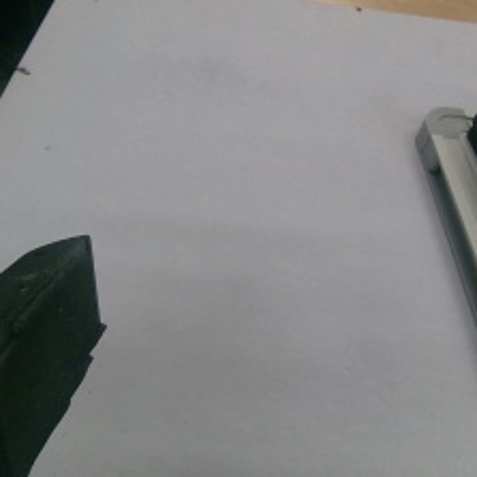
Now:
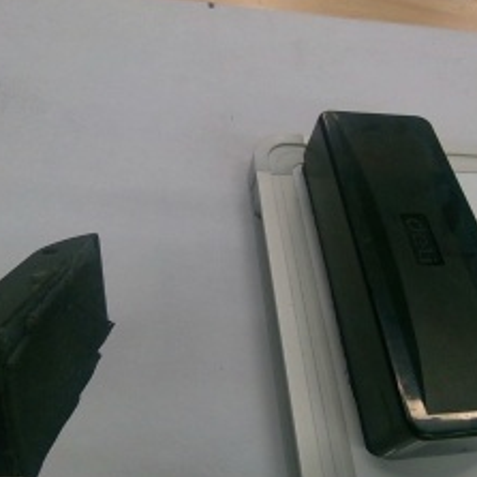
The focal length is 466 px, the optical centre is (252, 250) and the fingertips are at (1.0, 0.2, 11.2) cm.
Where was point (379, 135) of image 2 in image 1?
out of view
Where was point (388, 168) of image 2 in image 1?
out of view
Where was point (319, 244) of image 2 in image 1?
out of view
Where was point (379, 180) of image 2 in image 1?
out of view
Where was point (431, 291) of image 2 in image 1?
out of view
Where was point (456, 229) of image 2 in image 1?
out of view
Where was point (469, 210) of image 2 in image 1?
out of view
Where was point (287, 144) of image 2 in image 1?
[451, 115]
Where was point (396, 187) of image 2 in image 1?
out of view
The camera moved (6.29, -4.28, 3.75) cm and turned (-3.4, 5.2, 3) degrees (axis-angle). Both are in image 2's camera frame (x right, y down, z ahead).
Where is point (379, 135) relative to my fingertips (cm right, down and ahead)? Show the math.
Same point in image 1: out of view, so can't triangulate
Estimated depth ≈ 18.0 cm
Right of the camera = (x − centre x) × depth / focal length = (379 − 252) × 18.0 / 466 = 4.9 cm
Down from the camera = (y − centre y) × depth / focal length = (135 − 250) × 18.0 / 466 = -4.4 cm
Offset = (right, down, depth) − fingertips = (4.9, -4.4, 18.0) − (1.0, 0.2, 11.2) = (3.9, -4.6, 6.8) cm
Would closing now pinch that exact spot? no
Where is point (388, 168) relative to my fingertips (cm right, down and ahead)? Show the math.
Same point in image 1: out of view, so can't triangulate
Estimated depth ≈ 17.1 cm
Right of the camera = (x − centre x) × depth / focal length = (388 − 252) × 17.1 / 466 = 5.0 cm
Down from the camera = (y − centre y) × depth / focal length = (168 − 250) × 17.1 / 466 = -3.0 cm
Offset = (right, down, depth) − fingertips = (5.0, -3.0, 17.1) − (1.0, 0.2, 11.2) = (4.0, -3.2, 5.9) cm
Would closing now pinch that exact spot? no
